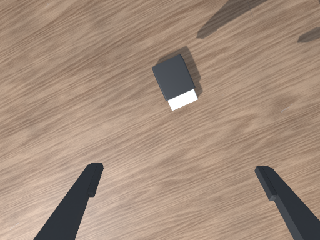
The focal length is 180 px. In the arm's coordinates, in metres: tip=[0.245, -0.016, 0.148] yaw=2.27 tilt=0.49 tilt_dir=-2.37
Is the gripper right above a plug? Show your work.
Plug: pixel (175, 82)
Going straight down, the gripper lands at: (173, 131)
Offset right in the image ~ 0.000 m
Offset up in the image ~ 0.050 m
Image right, in the arm's axes = (cos(yaw), sin(yaw)) = (cos(2.27), sin(2.27)) = (-0.644, 0.765)
Image up, in the arm's axes = (-sin(yaw), cos(yaw)) = (-0.765, -0.644)
Move = offset right * image right + offset up * image up = 0.000 * (-0.644, 0.765) + 0.050 * (-0.765, -0.644) = (-0.038, -0.032) m
New position = tip + move = (0.245, -0.016) + (-0.038, -0.032) = (0.207, -0.048) m
Distance to move = sqrt((-0.038)**2 + (-0.032)**2) = 0.050 m
Lined up (within 0.02 m)? 0.050 >= 0.02, so no
